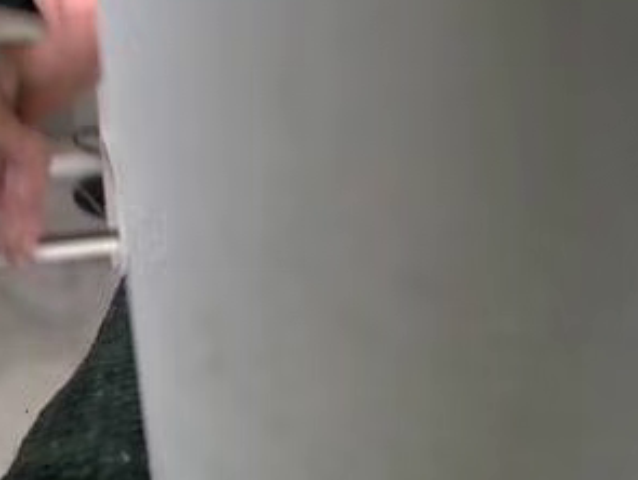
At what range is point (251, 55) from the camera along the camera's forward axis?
2.11 inches

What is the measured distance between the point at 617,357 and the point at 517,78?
0.019 m

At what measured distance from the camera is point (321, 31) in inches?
1.96

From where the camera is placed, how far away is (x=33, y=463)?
7.1cm

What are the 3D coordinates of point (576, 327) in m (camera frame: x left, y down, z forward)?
(-0.016, 0.005, 0.054)

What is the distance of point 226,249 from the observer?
0.195 feet

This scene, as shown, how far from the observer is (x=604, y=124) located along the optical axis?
48 mm

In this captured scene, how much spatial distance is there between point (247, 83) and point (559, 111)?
1.9 centimetres

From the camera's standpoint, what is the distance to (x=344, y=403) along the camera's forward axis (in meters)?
0.059

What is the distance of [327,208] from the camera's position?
0.054 meters

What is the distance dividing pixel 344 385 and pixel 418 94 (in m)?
0.020

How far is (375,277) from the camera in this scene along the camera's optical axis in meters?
0.055

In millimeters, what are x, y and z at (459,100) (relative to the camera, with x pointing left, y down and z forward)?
(-8, -8, 48)

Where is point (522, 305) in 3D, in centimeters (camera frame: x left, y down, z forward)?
(-1.2, 0.4, 5.4)

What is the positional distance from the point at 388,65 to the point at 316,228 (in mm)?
12

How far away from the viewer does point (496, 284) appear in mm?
53

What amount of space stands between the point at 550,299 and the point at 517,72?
0.014 metres
